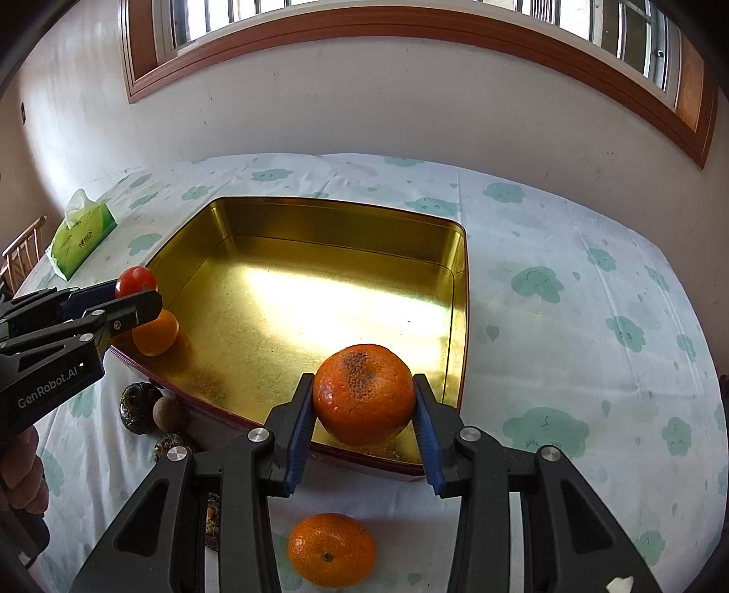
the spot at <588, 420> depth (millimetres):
144
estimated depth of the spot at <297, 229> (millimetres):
249
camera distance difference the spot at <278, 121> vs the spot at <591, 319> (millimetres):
289
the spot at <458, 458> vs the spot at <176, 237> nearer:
spot at <458, 458>
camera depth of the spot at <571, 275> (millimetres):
239
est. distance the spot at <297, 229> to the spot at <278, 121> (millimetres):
433
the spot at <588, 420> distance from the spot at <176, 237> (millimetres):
364
